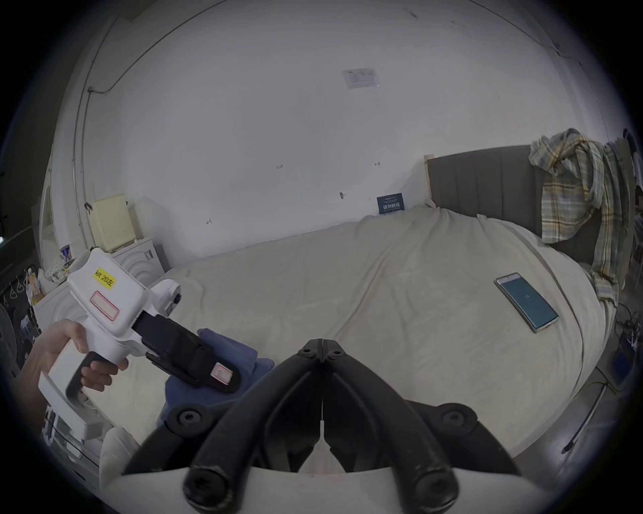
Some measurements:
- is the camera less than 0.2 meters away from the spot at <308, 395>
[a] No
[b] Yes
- [b]
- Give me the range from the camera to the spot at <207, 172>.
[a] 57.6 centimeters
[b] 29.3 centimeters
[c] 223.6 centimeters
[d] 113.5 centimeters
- [d]
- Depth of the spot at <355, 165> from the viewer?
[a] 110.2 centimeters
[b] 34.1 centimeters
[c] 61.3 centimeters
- [a]
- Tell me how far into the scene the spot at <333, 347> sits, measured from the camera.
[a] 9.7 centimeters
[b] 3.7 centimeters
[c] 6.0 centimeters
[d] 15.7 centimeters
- [a]
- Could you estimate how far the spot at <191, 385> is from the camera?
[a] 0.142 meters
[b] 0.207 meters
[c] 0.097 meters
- [a]
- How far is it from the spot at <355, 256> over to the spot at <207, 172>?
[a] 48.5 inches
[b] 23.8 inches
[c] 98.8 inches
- [a]
